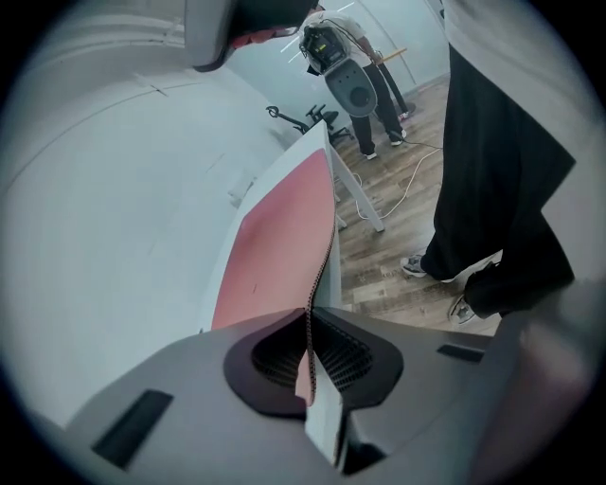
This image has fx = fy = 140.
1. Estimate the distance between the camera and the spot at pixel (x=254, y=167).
Looks like 1243 mm.
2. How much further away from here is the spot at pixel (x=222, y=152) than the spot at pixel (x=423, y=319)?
The spot at pixel (x=222, y=152) is farther by 517 mm.
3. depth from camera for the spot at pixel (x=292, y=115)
The camera is 1917 mm from the spot at pixel (x=292, y=115).
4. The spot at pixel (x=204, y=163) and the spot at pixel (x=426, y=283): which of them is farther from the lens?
The spot at pixel (x=204, y=163), it's more distant.
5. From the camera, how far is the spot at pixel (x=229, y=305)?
276 mm or so.
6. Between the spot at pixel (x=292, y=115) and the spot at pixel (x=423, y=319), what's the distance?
Roughly 2939 mm.
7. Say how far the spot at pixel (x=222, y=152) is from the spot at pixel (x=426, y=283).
They're about 1719 mm apart.
